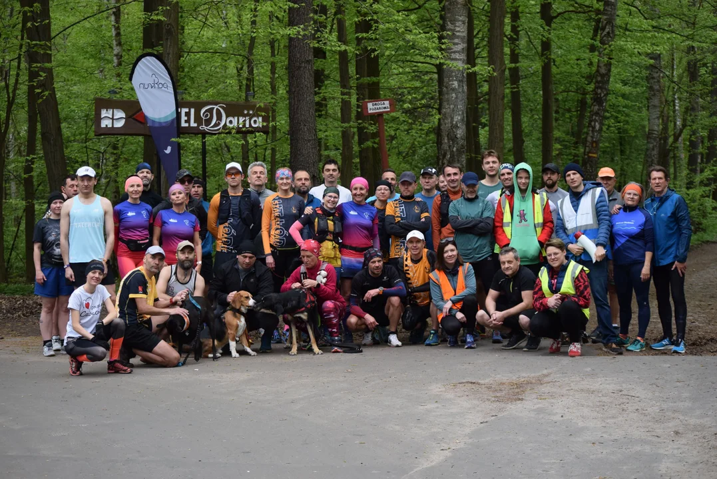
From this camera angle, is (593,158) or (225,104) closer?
(225,104)

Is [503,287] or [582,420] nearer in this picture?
[582,420]

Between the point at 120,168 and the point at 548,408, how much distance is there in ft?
58.2

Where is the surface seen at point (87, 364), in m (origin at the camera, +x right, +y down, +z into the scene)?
(-3.23, 1.49, 9.91)

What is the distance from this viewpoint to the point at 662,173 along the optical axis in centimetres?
991

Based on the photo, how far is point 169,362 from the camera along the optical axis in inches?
374

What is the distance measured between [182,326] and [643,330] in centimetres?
549

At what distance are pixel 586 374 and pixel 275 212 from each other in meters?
4.56

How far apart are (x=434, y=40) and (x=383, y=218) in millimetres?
4361

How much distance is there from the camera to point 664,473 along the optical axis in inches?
207

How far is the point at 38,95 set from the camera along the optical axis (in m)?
17.4

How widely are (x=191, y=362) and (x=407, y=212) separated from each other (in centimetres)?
346

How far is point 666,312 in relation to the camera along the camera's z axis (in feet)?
33.0

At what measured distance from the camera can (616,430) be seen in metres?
6.30

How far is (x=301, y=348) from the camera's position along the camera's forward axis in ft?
35.4

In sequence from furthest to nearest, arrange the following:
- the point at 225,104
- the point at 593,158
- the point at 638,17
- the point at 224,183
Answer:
the point at 224,183, the point at 638,17, the point at 593,158, the point at 225,104

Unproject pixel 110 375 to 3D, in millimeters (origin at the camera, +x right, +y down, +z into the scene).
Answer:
(-2681, 1474, 9016)

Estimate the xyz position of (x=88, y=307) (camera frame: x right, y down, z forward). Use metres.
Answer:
(-3.00, 0.75, 9.27)

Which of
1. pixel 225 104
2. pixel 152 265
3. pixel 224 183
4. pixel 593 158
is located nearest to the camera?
pixel 152 265

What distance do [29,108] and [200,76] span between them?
4.67 m

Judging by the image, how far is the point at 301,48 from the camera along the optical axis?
1353 cm

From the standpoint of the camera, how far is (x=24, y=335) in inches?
534

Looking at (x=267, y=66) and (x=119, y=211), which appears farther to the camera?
(x=267, y=66)
